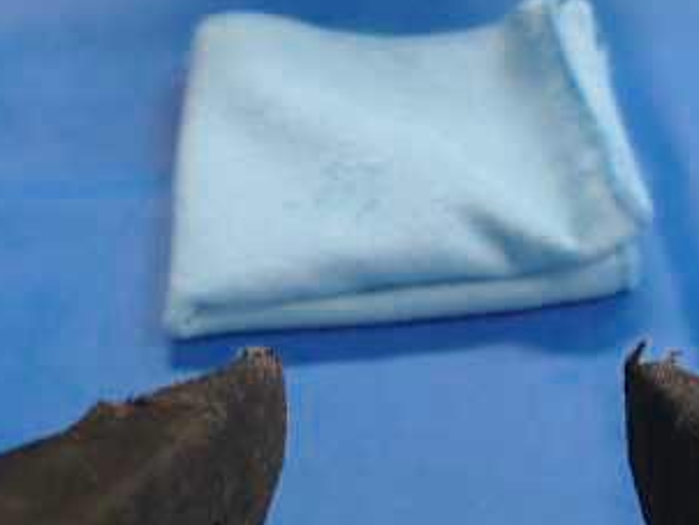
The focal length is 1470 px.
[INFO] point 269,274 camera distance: 0.438 m.
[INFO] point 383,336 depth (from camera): 0.437 m.
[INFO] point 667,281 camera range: 0.444 m.
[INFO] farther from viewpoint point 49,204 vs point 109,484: Point 49,204.
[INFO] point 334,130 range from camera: 0.487 m.
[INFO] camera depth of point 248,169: 0.473 m.
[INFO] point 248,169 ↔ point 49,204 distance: 0.073 m.
